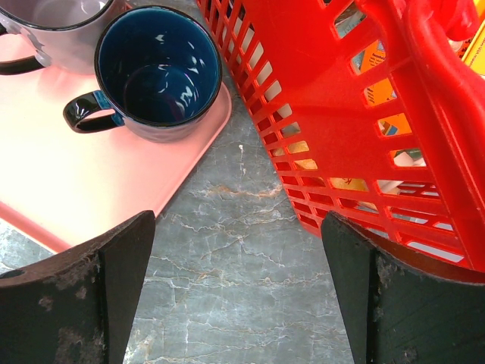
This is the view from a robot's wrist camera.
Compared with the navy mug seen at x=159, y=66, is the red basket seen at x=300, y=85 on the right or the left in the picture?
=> right
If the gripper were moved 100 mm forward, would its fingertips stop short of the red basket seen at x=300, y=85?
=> no
